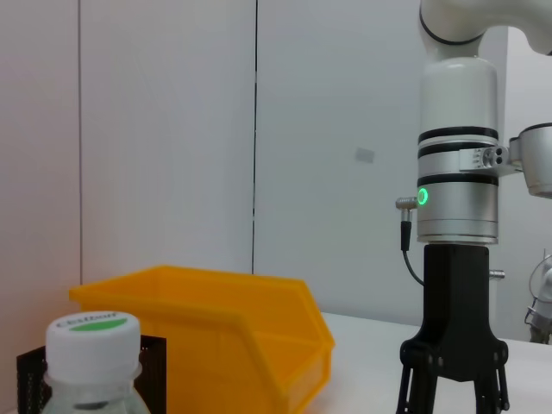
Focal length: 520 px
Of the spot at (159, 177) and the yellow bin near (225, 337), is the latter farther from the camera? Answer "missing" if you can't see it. no
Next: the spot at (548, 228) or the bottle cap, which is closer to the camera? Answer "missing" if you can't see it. bottle cap
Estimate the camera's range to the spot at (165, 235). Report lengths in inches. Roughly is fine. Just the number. 28
